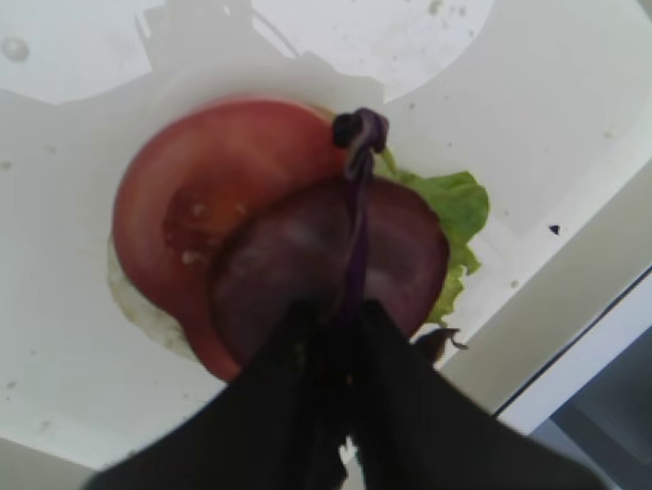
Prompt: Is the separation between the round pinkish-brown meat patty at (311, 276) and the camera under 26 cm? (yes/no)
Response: yes

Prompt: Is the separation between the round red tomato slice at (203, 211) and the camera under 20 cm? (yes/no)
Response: yes

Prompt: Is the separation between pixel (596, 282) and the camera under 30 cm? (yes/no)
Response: yes

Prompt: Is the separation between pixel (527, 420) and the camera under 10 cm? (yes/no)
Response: no

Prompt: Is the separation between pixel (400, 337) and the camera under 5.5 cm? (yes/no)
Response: no

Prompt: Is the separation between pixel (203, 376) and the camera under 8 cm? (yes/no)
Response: no

